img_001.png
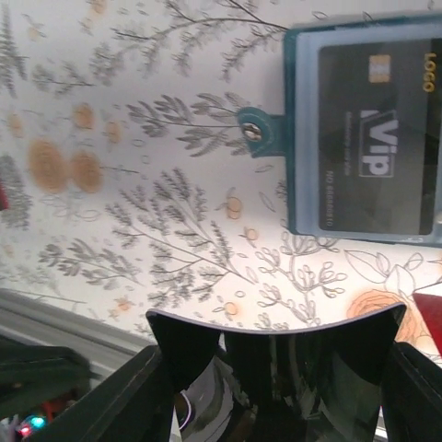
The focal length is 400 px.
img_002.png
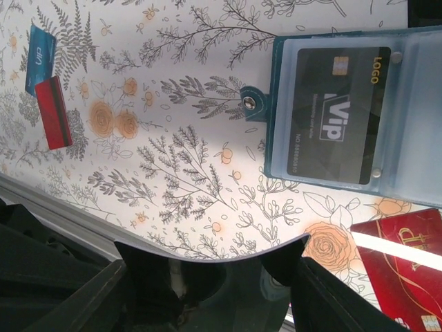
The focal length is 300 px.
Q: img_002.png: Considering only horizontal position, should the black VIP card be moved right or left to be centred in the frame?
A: Left
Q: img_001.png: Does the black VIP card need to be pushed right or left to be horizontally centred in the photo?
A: Left
